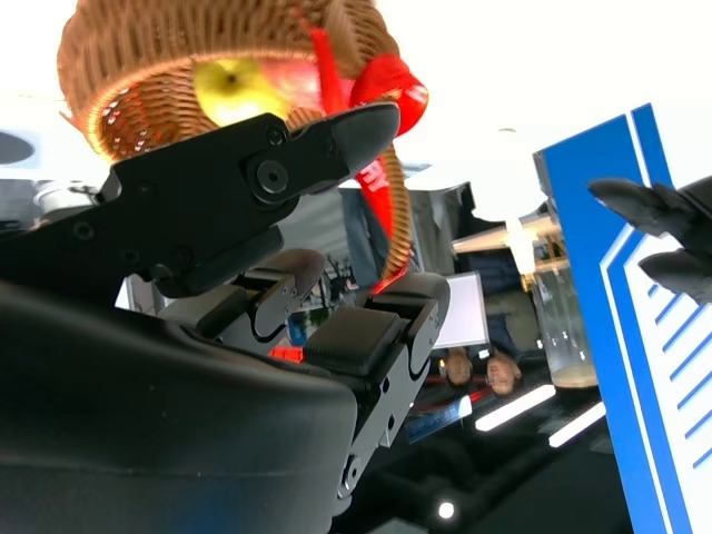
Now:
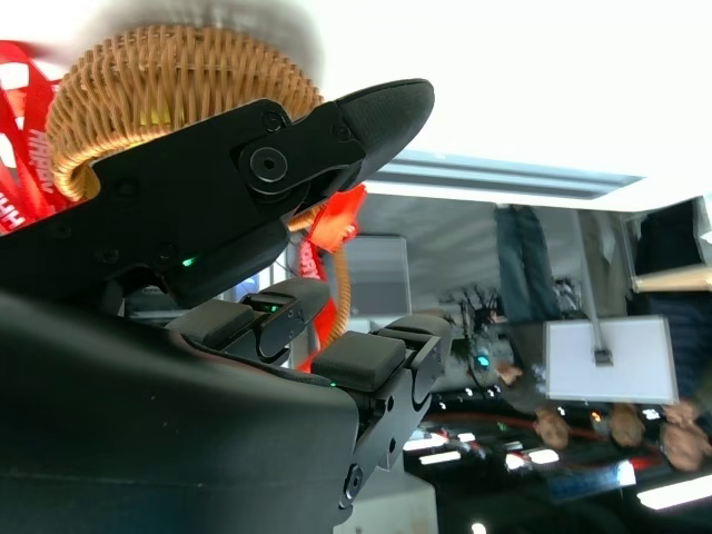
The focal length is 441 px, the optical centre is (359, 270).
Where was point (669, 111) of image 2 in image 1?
[440, 118]
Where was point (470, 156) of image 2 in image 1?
hidden
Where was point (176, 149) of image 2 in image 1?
on the gripper
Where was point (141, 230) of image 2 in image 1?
on the gripper
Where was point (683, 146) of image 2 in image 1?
[459, 141]
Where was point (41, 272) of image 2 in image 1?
on the gripper
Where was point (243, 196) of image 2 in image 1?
on the gripper
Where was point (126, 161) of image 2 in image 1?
on the gripper
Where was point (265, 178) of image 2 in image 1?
on the gripper
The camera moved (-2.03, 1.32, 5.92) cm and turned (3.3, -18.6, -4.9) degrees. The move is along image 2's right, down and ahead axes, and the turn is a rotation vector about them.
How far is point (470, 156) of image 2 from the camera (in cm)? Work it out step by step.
Same point in image 1: hidden, so can't triangulate
Depth by eye ≈ 46.3 cm
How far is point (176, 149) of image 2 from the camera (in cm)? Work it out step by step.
Same point in image 1: it moves with the camera, so can't triangulate
Depth by eye ≈ 7.4 cm
